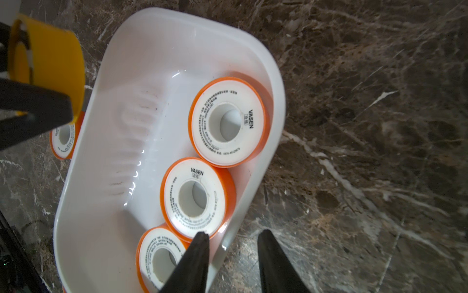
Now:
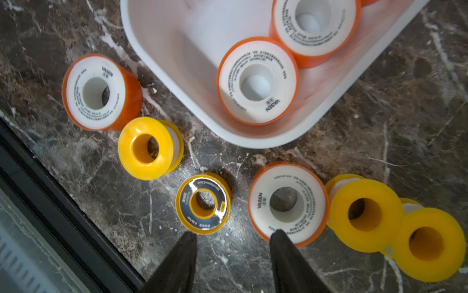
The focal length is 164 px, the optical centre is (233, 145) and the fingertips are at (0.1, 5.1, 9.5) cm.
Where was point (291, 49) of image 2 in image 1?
[181, 233]
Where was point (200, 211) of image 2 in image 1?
out of view
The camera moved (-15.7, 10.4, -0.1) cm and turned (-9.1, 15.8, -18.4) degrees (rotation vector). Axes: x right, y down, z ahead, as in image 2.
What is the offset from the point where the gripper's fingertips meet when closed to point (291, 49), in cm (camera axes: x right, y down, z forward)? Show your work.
In image 1: (181, 233)
Lens distortion: small
Corrected for the turn = (181, 233) rotated by (9.1, -15.8, 18.4) degrees = (106, 183)
Disparity in x = 106 - 291 = -185 px
Pixels from centre = 106 - 233 = -127 px
Depth = (focal length * move right - pixels from centre * move ahead) / disparity = (164 * (-15.7) - (-127) * (-0.1)) / (-185) = (-2574.8 - 12.7) / (-185) = -2587.5 / (-185) = 14.0 cm
Right of the camera ~ 5.0 cm
Down from the camera ~ -7.6 cm
Offset = (right, down, depth) - fingertips = (5.0, -7.6, 14.0) - (0.1, 5.1, 9.5) = (4.9, -12.7, 4.5) cm
Between the fingers? no
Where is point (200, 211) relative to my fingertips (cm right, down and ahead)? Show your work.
In image 1: out of view, so can't triangulate
Depth ~ 17.5 cm
Right of the camera ~ -3.4 cm
Down from the camera ~ 6.6 cm
Offset = (right, down, depth) - fingertips = (-3.4, 6.6, 17.5) - (0.1, 5.1, 9.5) = (-3.5, 1.5, 8.0) cm
Between the fingers? no
